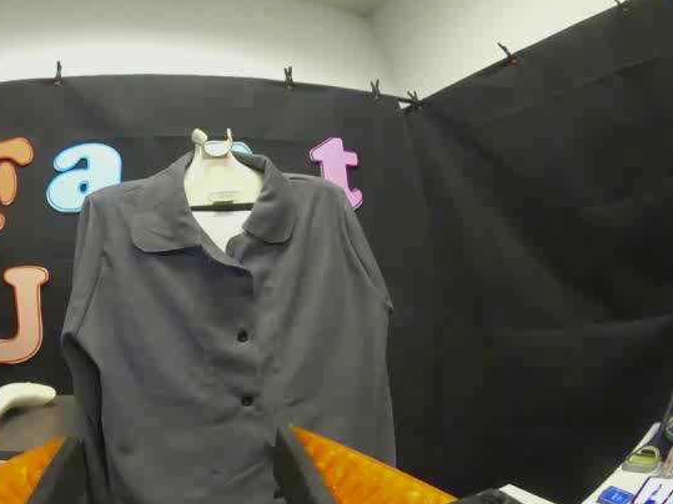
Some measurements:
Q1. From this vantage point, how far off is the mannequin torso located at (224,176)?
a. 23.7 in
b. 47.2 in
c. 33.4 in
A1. a

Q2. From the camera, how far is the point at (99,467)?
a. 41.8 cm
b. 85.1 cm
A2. a

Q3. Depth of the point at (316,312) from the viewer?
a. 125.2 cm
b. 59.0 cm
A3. b

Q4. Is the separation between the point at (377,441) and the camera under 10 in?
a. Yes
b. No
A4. b

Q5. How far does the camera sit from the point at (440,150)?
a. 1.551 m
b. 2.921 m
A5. a

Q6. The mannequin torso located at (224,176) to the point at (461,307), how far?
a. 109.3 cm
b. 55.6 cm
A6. a

